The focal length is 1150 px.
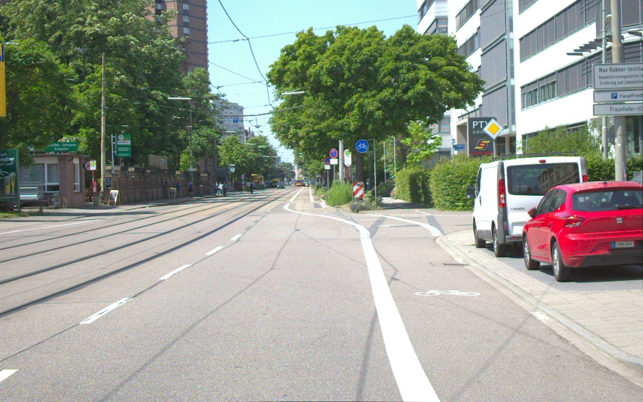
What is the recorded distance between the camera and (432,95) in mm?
52895

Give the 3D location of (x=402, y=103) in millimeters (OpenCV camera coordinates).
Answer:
(3825, -4329, 53202)

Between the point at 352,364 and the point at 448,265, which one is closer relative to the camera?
the point at 352,364

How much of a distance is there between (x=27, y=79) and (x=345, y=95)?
1639 cm

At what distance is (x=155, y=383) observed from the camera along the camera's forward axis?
8.76 m

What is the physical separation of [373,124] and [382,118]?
2.65ft

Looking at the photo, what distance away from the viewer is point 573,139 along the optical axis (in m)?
52.2

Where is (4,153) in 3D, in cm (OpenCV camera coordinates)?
(-1674, -228, 6107)

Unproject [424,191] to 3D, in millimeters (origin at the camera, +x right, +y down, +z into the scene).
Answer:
(5893, -327, 64287)

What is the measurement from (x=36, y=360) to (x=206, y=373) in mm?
1630

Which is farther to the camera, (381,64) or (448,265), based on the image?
(381,64)

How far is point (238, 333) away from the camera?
11702 mm

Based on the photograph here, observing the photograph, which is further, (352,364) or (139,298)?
(139,298)

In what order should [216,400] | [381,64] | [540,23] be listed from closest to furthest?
[216,400], [381,64], [540,23]

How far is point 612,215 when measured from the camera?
1650cm

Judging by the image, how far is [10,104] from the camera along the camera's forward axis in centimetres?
5127

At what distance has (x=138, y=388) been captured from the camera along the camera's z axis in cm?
854

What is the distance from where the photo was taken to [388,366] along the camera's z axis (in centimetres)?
966

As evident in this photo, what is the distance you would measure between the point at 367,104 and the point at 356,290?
36159 mm

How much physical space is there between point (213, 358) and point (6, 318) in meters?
4.32

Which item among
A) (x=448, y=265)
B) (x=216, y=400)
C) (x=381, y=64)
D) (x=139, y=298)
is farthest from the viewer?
(x=381, y=64)

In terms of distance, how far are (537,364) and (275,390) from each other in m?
2.52

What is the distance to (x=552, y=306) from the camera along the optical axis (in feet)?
46.7
